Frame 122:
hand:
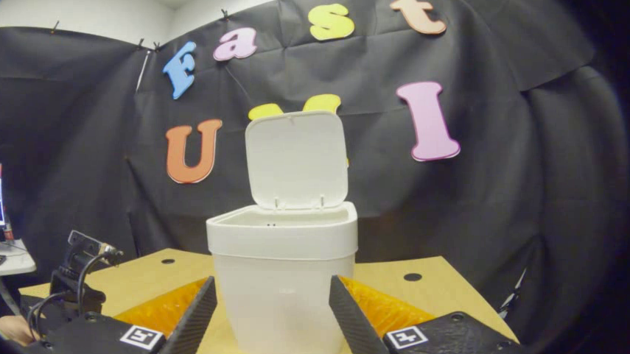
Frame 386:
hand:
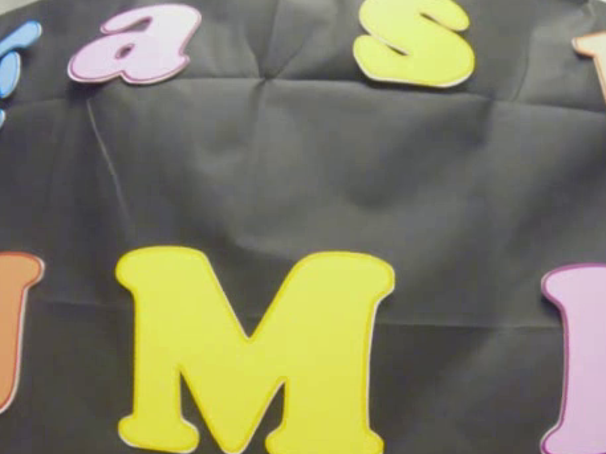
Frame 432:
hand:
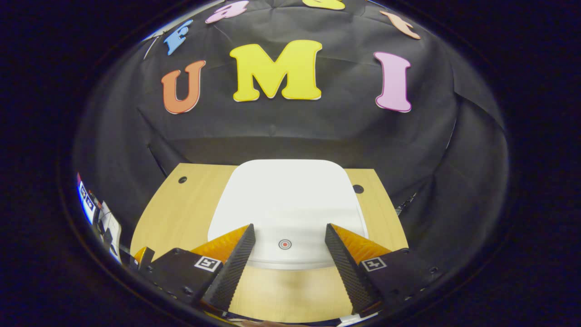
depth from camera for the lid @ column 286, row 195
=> 0.209 m
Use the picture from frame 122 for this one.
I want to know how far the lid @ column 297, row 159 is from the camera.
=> 0.442 m
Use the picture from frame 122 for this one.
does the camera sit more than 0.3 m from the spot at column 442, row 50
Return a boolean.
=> true
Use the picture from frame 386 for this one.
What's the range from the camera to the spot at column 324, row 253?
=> 0.502 m
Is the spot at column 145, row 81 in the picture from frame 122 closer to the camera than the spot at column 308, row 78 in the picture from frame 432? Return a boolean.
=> false
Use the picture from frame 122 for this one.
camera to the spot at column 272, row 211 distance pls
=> 0.448 m
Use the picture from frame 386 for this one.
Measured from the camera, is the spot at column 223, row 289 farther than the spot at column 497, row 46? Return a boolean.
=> false
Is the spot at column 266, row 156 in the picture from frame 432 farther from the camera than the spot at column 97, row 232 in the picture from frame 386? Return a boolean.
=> true
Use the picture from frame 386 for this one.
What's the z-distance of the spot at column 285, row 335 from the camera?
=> 0.475 m
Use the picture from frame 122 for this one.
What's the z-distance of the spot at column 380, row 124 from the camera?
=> 0.733 m
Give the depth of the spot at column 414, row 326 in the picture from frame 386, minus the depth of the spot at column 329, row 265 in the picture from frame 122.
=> 0.224 m
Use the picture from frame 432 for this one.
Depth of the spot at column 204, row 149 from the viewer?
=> 0.649 m
